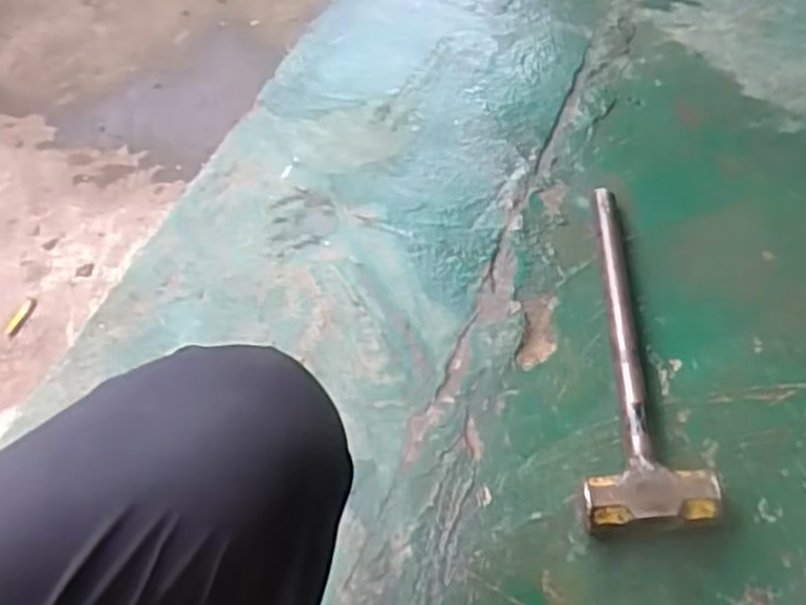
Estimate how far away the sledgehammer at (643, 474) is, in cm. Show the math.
Edge pixels: (607, 188), (638, 524)
Real size across the line of sight ≈ 32.4 cm
Apparent size = √((638 - 607)² + (524 - 188)²) = 337 px
Focal length ≈ 790 px
Depth = focal length × real size / apparent size = 790 × 32.4 / 337 = 76.0 cm
